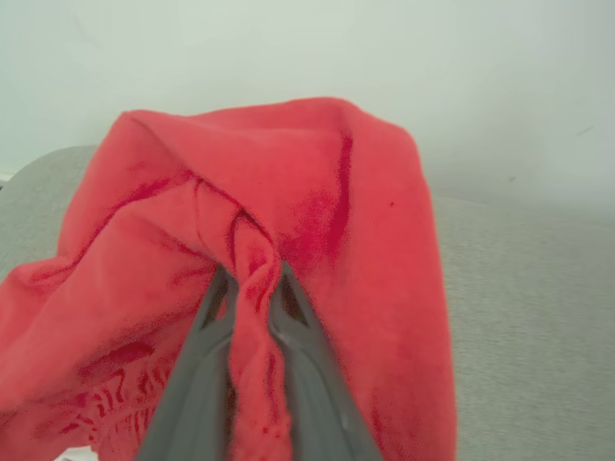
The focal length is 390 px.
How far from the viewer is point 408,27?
0.399 meters

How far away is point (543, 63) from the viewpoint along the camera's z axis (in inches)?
16.81

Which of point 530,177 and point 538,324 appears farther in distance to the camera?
point 530,177

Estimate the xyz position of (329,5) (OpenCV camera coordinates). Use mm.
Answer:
(19, -214, 383)

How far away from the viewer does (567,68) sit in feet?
1.410

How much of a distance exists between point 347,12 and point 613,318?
0.335 metres

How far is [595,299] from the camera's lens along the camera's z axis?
29.8cm

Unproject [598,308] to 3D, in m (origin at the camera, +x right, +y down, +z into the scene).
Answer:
(0.202, 0.055, 0.293)

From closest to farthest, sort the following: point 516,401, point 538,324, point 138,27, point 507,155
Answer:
point 516,401 < point 538,324 < point 138,27 < point 507,155

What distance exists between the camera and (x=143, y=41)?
40.7 cm

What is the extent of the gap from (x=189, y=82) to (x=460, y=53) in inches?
11.51

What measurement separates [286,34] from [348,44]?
64 millimetres

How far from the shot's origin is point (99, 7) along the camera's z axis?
0.376 m

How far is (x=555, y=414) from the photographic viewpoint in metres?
0.238

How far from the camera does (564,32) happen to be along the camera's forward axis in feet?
1.315

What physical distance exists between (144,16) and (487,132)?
410 millimetres

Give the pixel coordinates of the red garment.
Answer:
[349, 219]

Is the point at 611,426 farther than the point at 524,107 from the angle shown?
No
